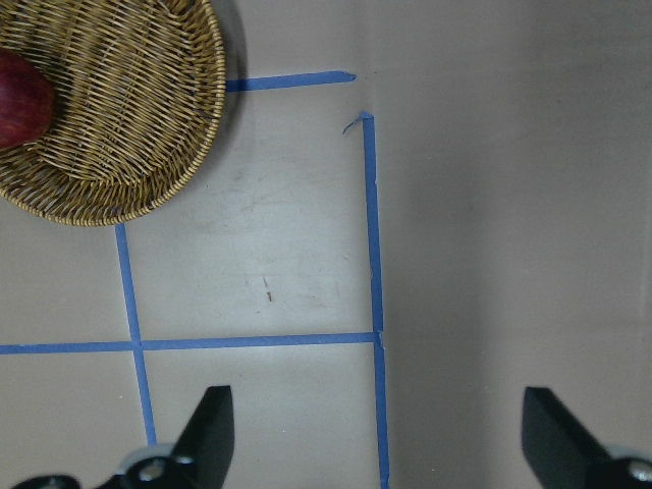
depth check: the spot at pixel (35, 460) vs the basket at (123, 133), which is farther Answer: spot at pixel (35, 460)
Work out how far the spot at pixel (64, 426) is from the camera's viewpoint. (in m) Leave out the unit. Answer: 0.485
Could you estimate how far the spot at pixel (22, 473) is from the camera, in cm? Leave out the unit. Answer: 50.0
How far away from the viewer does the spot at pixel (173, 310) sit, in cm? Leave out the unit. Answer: 45.3
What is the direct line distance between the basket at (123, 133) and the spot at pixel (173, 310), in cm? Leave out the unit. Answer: 16.8
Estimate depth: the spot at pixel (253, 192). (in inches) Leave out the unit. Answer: 16.8
